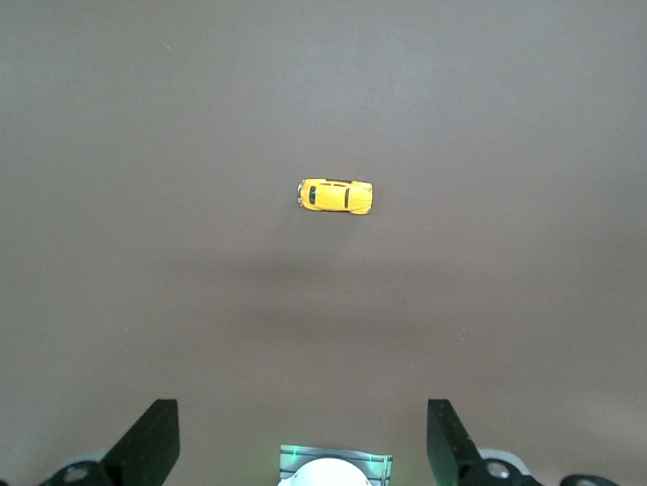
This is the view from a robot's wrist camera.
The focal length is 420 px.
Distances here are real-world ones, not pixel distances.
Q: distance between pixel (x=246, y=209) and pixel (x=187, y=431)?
41.2 cm
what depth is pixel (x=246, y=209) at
Somewhere near 65.3 cm.
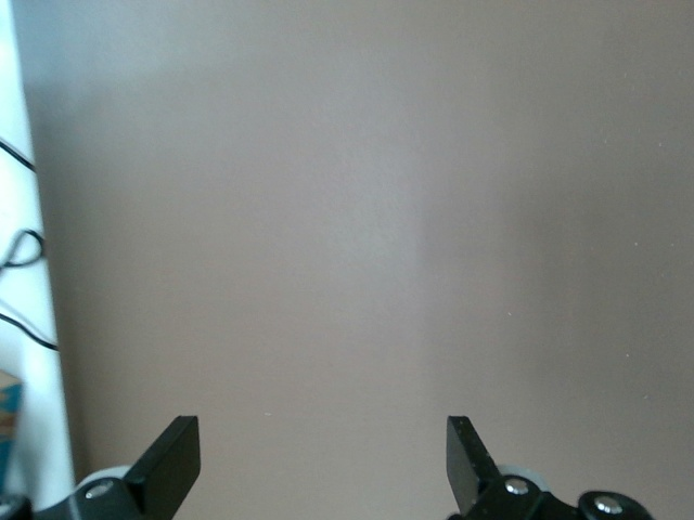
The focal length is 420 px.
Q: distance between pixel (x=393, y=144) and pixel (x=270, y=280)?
19.0 cm
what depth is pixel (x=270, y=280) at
Somewhere near 45.3 cm.
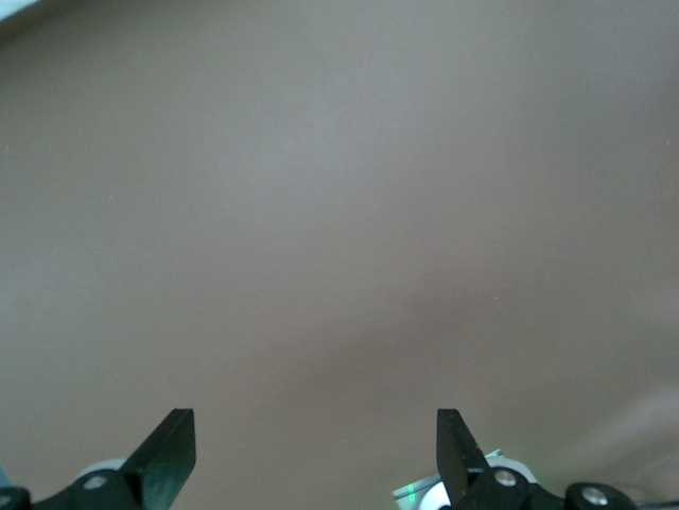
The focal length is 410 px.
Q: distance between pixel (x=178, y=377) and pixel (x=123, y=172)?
33.5 cm
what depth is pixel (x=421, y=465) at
Somewhere near 68.7 cm.
